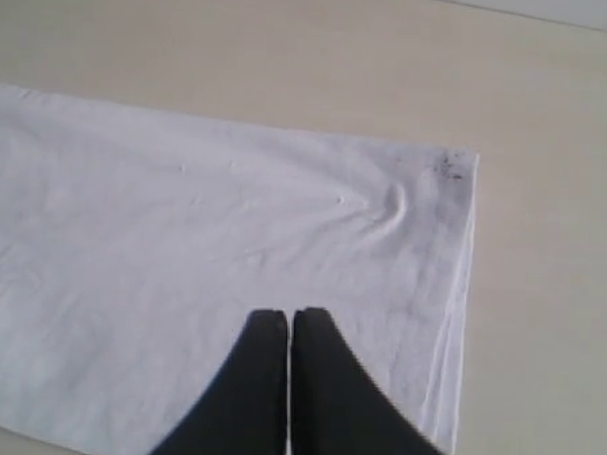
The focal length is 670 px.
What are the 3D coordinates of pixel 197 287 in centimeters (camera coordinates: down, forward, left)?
(3.8, 42.5, 6.7)

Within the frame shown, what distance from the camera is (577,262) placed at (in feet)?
1.38

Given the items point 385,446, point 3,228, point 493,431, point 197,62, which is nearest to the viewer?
point 385,446

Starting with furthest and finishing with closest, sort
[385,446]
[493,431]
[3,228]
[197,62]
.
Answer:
[197,62] > [3,228] > [493,431] > [385,446]

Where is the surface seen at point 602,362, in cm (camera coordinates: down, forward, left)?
(7.6, 39.6, -17.0)

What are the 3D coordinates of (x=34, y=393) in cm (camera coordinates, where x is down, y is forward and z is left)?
(9.7, 40.2, 15.9)

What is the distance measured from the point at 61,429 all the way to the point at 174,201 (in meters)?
0.15

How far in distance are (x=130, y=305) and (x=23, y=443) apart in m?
0.10

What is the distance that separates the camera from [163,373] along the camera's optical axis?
40.4 cm

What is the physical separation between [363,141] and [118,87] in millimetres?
189

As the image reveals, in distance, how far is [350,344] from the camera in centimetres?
40.6

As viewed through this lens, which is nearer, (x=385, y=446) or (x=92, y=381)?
(x=385, y=446)

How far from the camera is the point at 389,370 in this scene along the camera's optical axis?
0.40 meters

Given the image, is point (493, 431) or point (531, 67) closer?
point (493, 431)

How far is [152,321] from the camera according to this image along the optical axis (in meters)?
0.42

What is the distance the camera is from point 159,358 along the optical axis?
1.338ft

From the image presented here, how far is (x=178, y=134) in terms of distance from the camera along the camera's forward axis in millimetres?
474

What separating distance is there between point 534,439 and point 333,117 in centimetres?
23.9

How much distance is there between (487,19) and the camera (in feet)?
1.67

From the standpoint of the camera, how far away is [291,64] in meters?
0.50

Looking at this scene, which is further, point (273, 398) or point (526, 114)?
point (526, 114)

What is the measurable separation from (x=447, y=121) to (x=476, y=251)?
9.9 cm

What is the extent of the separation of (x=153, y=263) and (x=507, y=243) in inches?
8.89
